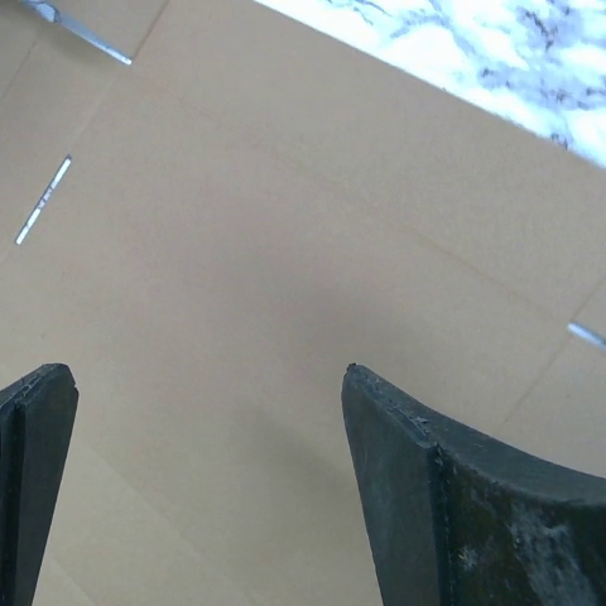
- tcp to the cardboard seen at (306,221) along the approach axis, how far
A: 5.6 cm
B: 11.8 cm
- B
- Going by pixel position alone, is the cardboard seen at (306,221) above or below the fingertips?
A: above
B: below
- A
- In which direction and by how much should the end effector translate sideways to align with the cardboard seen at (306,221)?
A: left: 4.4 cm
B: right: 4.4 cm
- B
